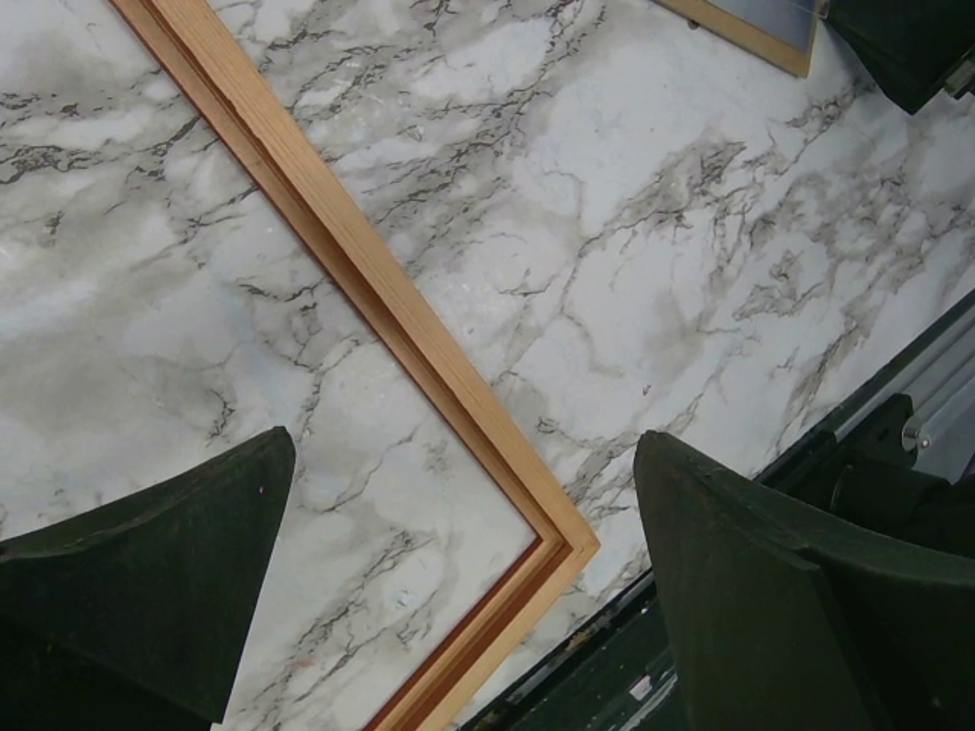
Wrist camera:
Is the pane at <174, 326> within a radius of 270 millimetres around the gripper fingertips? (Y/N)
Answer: Y.
